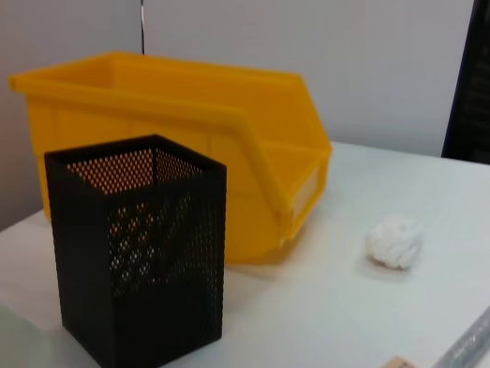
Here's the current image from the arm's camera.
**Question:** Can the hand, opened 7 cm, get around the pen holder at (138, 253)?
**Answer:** No.

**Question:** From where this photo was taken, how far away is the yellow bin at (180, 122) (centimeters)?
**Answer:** Around 38 cm.

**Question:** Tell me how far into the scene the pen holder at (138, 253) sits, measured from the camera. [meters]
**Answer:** Around 0.28 m.

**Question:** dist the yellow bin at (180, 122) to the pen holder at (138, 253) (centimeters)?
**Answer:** Around 13 cm.

